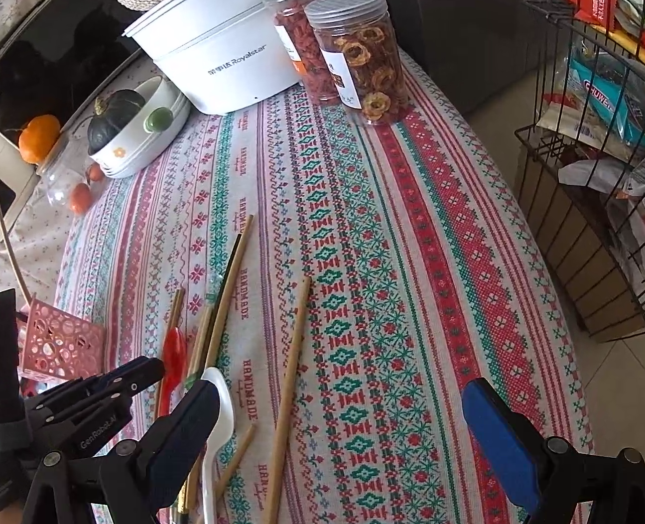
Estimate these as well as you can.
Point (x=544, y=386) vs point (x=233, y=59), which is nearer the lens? point (x=544, y=386)
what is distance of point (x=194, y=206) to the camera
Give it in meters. 0.283
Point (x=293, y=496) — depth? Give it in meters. 0.144
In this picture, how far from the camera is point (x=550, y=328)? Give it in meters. 0.136
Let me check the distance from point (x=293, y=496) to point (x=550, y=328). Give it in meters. 0.182
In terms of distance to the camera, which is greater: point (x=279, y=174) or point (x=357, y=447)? point (x=279, y=174)
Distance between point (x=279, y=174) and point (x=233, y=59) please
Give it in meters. 0.138
